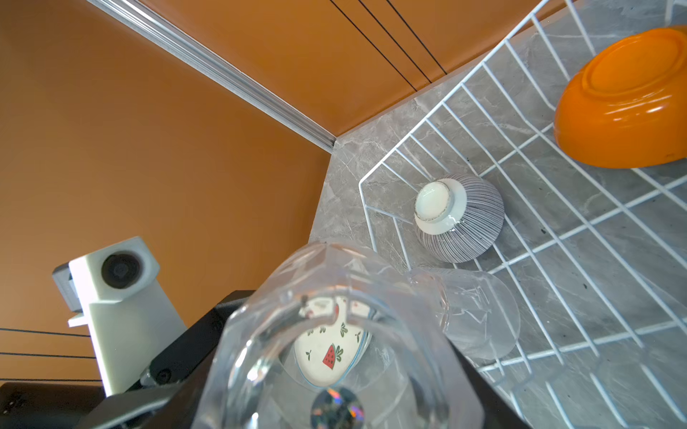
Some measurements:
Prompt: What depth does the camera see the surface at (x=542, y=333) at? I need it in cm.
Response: 23.5 cm

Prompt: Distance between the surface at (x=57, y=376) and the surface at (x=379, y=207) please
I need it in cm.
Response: 67.0 cm

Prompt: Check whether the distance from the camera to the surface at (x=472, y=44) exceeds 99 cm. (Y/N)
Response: N

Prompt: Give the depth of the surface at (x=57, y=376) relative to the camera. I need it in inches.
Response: 17.4 in

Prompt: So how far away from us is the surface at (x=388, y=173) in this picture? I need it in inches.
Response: 20.0 in

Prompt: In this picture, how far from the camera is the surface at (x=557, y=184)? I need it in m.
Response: 0.268 m

